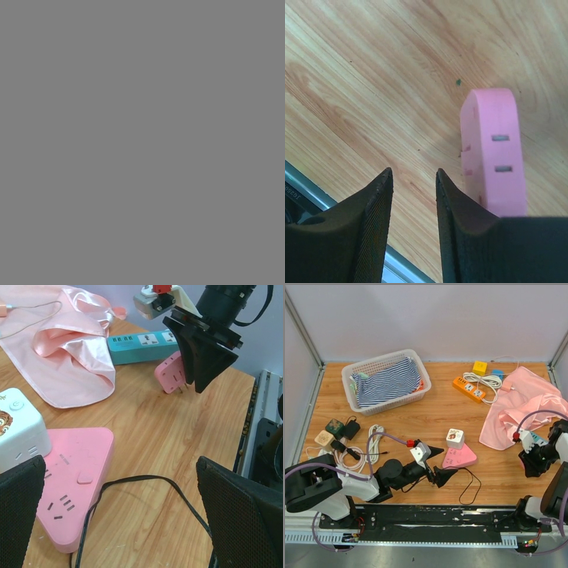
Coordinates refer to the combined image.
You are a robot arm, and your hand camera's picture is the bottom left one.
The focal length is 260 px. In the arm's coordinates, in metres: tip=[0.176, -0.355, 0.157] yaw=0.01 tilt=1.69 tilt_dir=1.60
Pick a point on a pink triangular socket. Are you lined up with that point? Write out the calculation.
Pink triangular socket: pixel (81, 473)
Spot straight below the gripper: (92, 555)
Error right in the picture ≈ -0.022 m
Error up in the picture ≈ 0.060 m
Picture right, in the arm's axes = (cos(yaw), sin(yaw)) = (cos(0.01), sin(0.01)) = (1.000, 0.010)
Picture up, in the arm's axes = (-sin(yaw), cos(yaw)) = (-0.010, 1.000)
Move = error right * picture right + error up * picture up = -0.022 * (1.000, 0.010) + 0.060 * (-0.010, 1.000) = (-0.023, 0.060) m
Target = tip + move = (0.176, -0.355) + (-0.023, 0.060) = (0.153, -0.295) m
Length of the move = sqrt((-0.023)^2 + 0.060^2) = 0.064 m
Lined up (within 0.02 m)? 0.064 >= 0.02, so no
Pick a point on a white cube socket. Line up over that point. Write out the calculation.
White cube socket: pixel (5, 426)
Spot straight below the gripper: (92, 555)
Error right in the picture ≈ -0.093 m
Error up in the picture ≈ 0.064 m
Picture right, in the arm's axes = (cos(yaw), sin(yaw)) = (cos(0.01), sin(0.01)) = (1.000, 0.010)
Picture up, in the arm's axes = (-sin(yaw), cos(yaw)) = (-0.010, 1.000)
Move = error right * picture right + error up * picture up = -0.093 * (1.000, 0.010) + 0.064 * (-0.010, 1.000) = (-0.094, 0.063) m
Target = tip + move = (0.176, -0.355) + (-0.094, 0.063) = (0.082, -0.292) m
Length of the move = sqrt((-0.094)^2 + 0.063^2) = 0.113 m
Lined up to begin with (within 0.02 m)? 0.113 >= 0.02, so no
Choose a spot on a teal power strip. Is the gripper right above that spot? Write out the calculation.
Teal power strip: pixel (143, 344)
Spot straight below the gripper: (92, 555)
Error right in the picture ≈ 0.055 m
Error up in the picture ≈ 0.363 m
Picture right, in the arm's axes = (cos(yaw), sin(yaw)) = (cos(0.01), sin(0.01)) = (1.000, 0.010)
Picture up, in the arm's axes = (-sin(yaw), cos(yaw)) = (-0.010, 1.000)
Move = error right * picture right + error up * picture up = 0.055 * (1.000, 0.010) + 0.363 * (-0.010, 1.000) = (0.051, 0.364) m
Target = tip + move = (0.176, -0.355) + (0.051, 0.364) = (0.227, 0.009) m
Length of the move = sqrt(0.051^2 + 0.364^2) = 0.368 m
Lined up (within 0.02 m)? 0.368 >= 0.02, so no
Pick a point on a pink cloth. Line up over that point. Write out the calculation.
Pink cloth: pixel (66, 344)
Spot straight below the gripper: (92, 555)
Error right in the picture ≈ -0.082 m
Error up in the picture ≈ 0.320 m
Picture right, in the arm's axes = (cos(yaw), sin(yaw)) = (cos(0.01), sin(0.01)) = (1.000, 0.010)
Picture up, in the arm's axes = (-sin(yaw), cos(yaw)) = (-0.010, 1.000)
Move = error right * picture right + error up * picture up = -0.082 * (1.000, 0.010) + 0.320 * (-0.010, 1.000) = (-0.085, 0.319) m
Target = tip + move = (0.176, -0.355) + (-0.085, 0.319) = (0.091, -0.036) m
Length of the move = sqrt((-0.085)^2 + 0.319^2) = 0.330 m
Lined up to begin with (within 0.02 m)? 0.330 >= 0.02, so no
